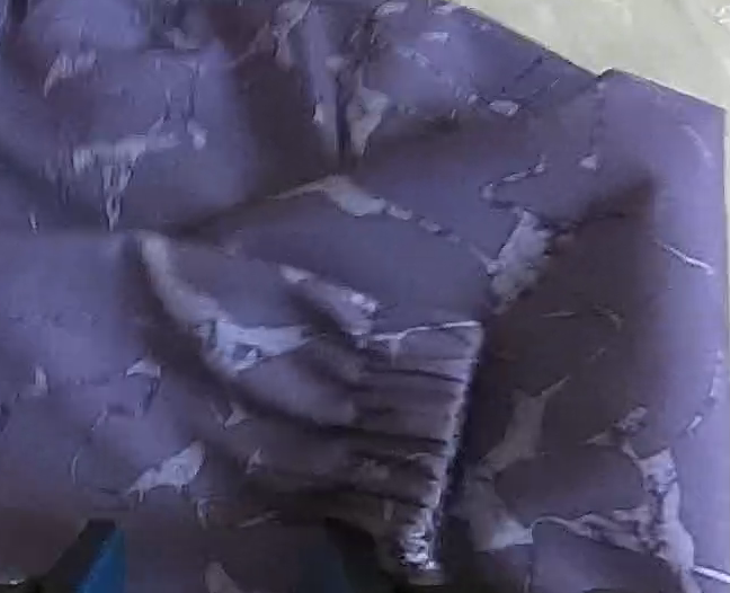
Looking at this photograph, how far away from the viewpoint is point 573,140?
0.186 metres

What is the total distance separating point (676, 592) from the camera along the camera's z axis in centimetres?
15.0

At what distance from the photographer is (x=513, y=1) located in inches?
8.95

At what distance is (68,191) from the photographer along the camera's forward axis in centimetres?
19.4

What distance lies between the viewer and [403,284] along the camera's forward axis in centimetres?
17.6

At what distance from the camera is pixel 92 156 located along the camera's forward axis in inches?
7.71

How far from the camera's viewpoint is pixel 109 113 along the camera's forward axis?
0.200 m

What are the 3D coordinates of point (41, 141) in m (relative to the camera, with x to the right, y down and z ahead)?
(-0.079, -0.040, 0.195)

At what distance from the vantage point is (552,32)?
221mm

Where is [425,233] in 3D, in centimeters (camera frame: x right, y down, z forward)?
(1.3, -1.4, 18.1)

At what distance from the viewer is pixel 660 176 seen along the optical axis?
0.179 metres
